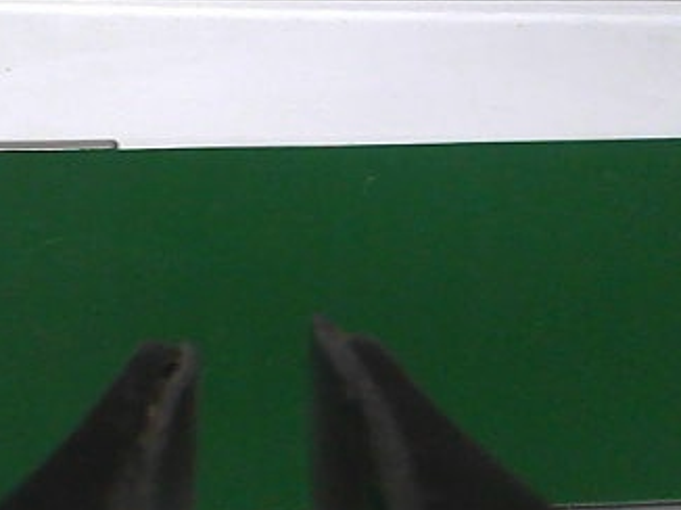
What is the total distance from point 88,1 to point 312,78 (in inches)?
5.33

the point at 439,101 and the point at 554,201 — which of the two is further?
the point at 439,101

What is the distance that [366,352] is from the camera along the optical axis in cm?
11.1

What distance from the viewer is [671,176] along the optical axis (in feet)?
1.323

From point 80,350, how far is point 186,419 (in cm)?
23.1

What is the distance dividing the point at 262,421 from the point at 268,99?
0.233 m

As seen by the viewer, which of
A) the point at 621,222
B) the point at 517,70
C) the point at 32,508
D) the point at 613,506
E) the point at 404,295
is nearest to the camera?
the point at 32,508

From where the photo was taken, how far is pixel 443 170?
394 millimetres

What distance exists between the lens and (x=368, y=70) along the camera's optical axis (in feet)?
1.747

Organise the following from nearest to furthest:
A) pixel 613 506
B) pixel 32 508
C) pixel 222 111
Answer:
1. pixel 32 508
2. pixel 613 506
3. pixel 222 111

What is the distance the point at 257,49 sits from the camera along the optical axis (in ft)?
1.757

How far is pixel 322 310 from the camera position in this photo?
1.140 feet

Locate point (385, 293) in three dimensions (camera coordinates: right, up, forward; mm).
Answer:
(15, -13, 355)

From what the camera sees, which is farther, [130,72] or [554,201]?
[130,72]

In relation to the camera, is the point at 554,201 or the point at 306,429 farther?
the point at 554,201

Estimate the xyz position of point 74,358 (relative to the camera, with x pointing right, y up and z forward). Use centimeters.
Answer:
(-8.5, -3.3, 32.5)

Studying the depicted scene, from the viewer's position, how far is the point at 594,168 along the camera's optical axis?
15.86 inches

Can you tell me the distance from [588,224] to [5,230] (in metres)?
0.210

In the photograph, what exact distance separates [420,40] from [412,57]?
1.5cm

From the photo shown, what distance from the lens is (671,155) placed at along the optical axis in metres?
0.411

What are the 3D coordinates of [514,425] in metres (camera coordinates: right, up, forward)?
(0.053, -0.052, 0.327)

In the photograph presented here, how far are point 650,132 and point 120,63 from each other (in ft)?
0.884

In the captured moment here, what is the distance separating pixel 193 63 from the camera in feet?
1.718
